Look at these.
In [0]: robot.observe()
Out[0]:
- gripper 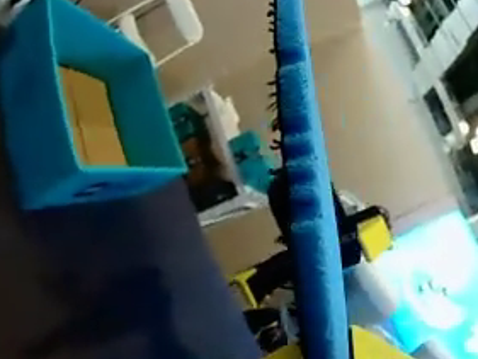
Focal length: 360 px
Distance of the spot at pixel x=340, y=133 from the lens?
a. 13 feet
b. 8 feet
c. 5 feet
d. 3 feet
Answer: b. 8 feet
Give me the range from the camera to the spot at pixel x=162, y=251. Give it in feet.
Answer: 3 feet
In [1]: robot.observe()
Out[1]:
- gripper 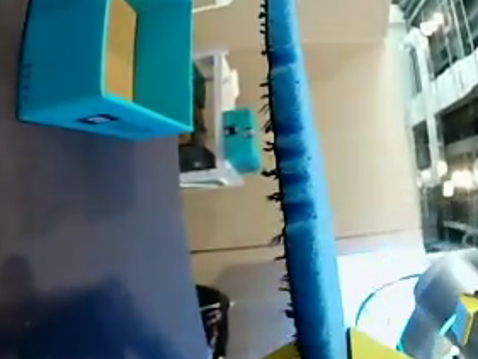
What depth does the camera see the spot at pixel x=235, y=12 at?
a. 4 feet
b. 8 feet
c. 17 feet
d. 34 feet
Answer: b. 8 feet
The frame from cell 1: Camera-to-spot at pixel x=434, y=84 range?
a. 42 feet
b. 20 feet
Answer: b. 20 feet
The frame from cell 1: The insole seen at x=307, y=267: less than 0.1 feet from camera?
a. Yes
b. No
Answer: b. No
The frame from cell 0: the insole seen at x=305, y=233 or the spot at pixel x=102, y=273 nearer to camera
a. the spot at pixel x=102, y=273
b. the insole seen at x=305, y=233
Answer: b. the insole seen at x=305, y=233
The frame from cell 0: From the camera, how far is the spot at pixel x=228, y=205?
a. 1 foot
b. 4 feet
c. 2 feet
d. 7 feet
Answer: d. 7 feet
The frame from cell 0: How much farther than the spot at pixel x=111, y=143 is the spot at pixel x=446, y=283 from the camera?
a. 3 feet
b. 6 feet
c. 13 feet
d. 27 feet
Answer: a. 3 feet
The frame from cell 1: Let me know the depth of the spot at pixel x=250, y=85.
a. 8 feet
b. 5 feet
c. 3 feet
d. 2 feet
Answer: a. 8 feet
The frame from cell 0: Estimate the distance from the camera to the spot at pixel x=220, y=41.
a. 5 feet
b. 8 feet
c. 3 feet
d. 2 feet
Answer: b. 8 feet
